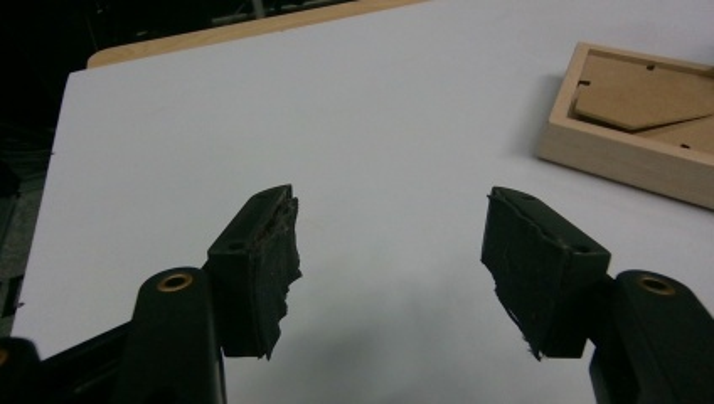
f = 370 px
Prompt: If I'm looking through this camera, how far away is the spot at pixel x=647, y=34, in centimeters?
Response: 34.9 cm.

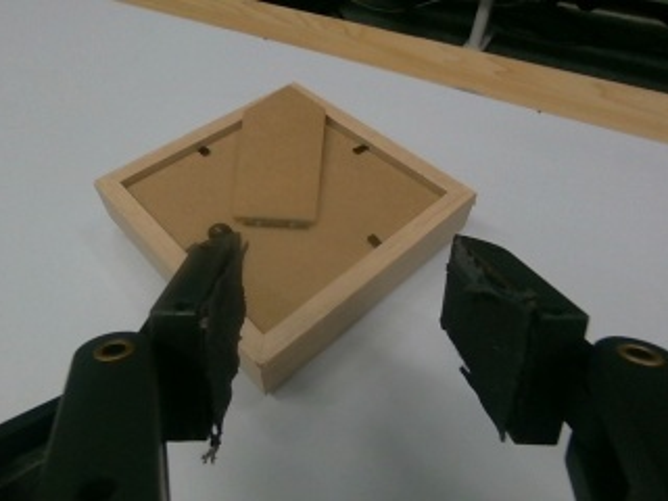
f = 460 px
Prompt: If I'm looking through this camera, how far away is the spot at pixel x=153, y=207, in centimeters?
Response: 19.1 cm.

